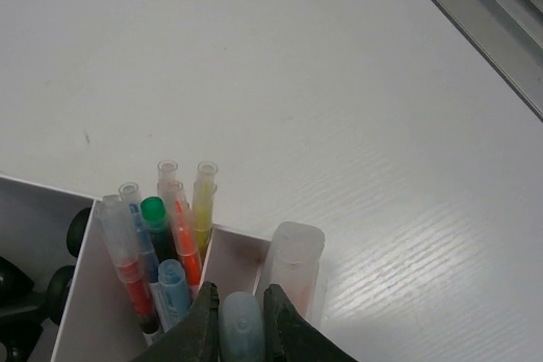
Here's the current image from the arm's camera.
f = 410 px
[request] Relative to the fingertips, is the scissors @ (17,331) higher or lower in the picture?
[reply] lower
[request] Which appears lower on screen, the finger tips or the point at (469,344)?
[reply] the point at (469,344)
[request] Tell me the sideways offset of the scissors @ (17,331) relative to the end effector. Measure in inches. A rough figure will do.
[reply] 4 left
